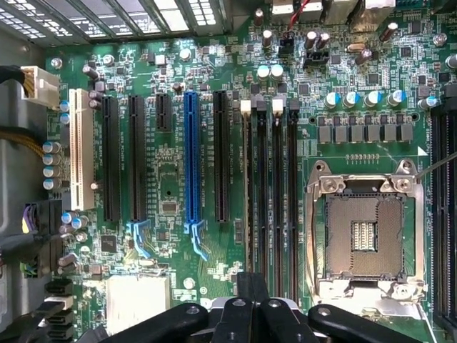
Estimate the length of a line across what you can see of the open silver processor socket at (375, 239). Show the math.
Physical size ≈ 7.7 cm
Opposite edges: (305, 241), (423, 238)
Size in pixels = √((423 − 305)² + (241 − 238)²) = 118 px
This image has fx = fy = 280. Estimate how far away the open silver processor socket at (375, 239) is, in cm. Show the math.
Depth = focal length × physical size ÷ size in pixels = 280 × 7.7 ÷ 118 = 18.3 cm
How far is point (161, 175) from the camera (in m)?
0.206
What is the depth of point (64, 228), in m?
0.201
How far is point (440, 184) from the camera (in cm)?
18.1
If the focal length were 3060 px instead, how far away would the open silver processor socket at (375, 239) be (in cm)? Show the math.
Depth = focal length × physical size ÷ size in pixels = 3060 × 7.7 ÷ 118 = 199.7 cm
